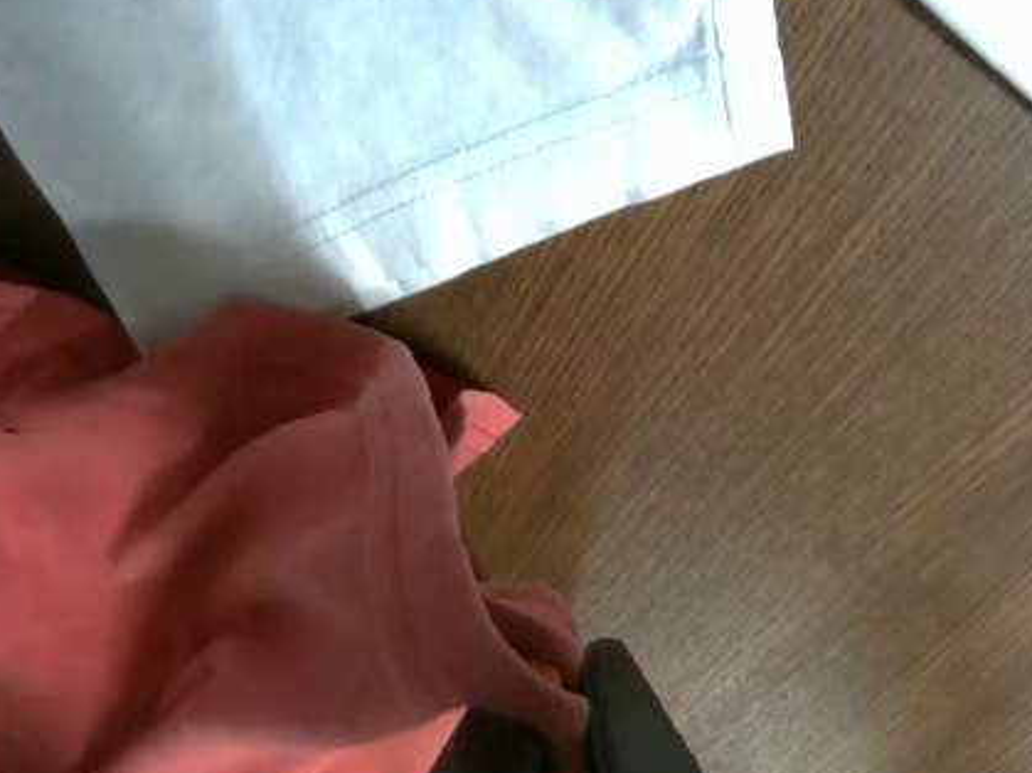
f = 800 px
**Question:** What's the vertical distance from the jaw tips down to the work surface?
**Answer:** 11.0 cm

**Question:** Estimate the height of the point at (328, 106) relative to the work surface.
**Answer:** 0.0 cm

